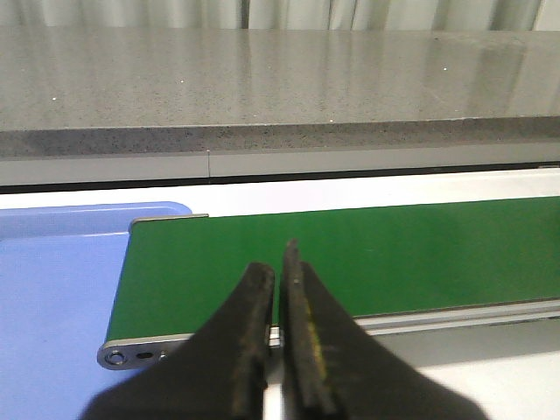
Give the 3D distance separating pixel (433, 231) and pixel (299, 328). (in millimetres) 386 millimetres
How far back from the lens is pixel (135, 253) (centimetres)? 40.2 centimetres
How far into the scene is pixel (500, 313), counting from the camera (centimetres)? 35.5 centimetres
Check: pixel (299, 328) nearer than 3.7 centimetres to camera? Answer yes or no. no
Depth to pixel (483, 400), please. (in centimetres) 36.1 centimetres
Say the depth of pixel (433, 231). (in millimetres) 438 millimetres
